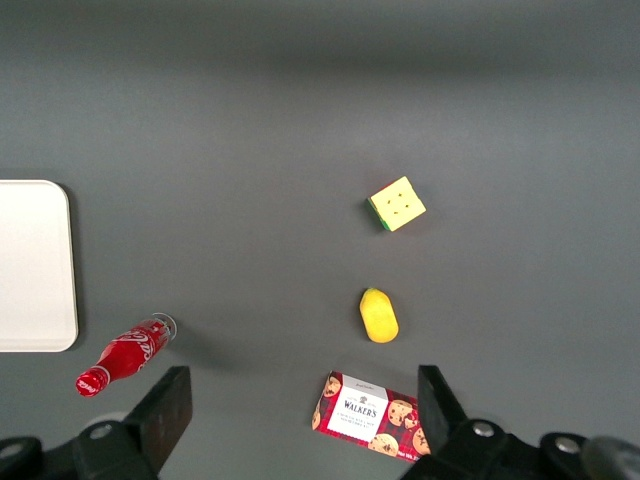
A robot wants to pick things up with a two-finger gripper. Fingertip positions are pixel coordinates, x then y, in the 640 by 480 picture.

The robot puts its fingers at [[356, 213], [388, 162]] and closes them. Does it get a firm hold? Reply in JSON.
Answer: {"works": false, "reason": "slips"}

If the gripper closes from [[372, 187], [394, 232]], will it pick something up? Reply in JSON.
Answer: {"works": true}

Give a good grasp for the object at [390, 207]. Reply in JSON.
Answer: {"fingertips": [[371, 218], [416, 190]]}

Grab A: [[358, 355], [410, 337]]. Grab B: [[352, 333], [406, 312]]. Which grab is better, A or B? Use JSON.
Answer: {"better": "B", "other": "misses"}

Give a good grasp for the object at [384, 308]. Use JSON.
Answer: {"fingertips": [[356, 320], [397, 307]]}

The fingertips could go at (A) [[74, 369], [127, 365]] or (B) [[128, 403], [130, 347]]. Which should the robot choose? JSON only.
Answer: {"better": "A", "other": "misses"}

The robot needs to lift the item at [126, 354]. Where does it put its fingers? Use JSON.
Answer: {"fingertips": [[93, 353], [121, 384]]}

